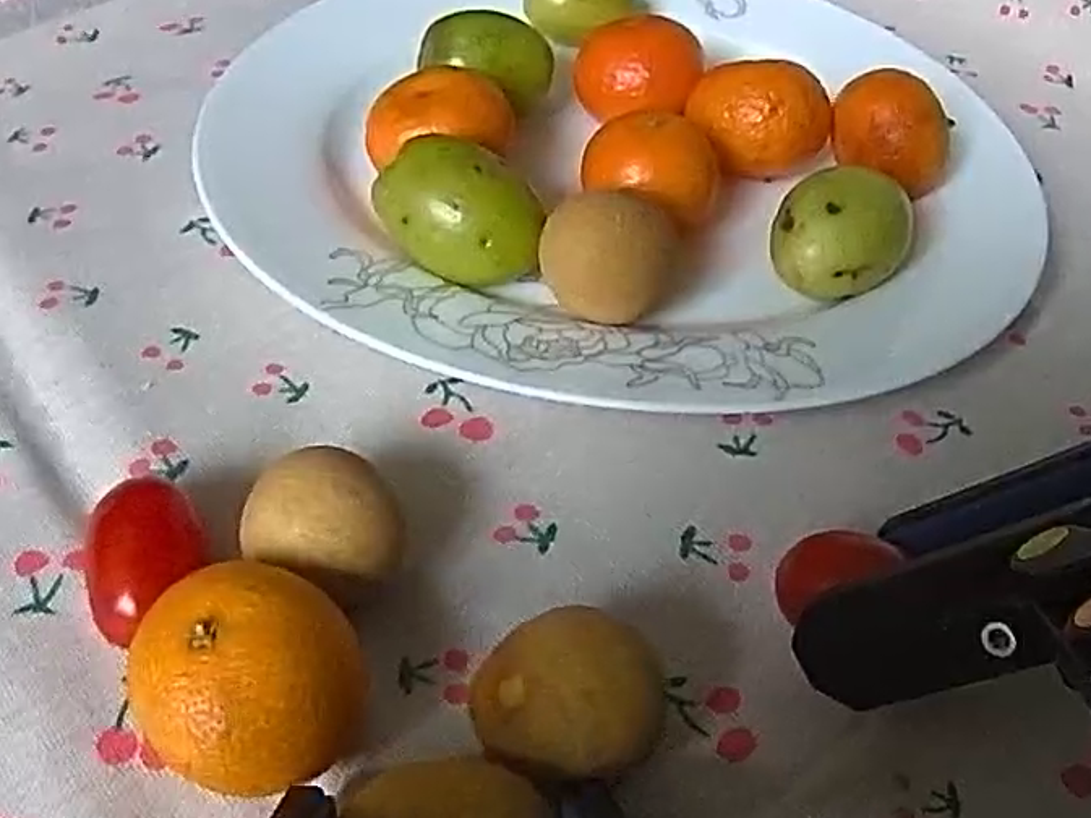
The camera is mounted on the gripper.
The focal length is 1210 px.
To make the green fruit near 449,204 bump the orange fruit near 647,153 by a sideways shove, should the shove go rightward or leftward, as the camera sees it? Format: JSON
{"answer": "rightward"}

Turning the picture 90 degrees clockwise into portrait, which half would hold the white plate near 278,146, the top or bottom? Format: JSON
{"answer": "top"}

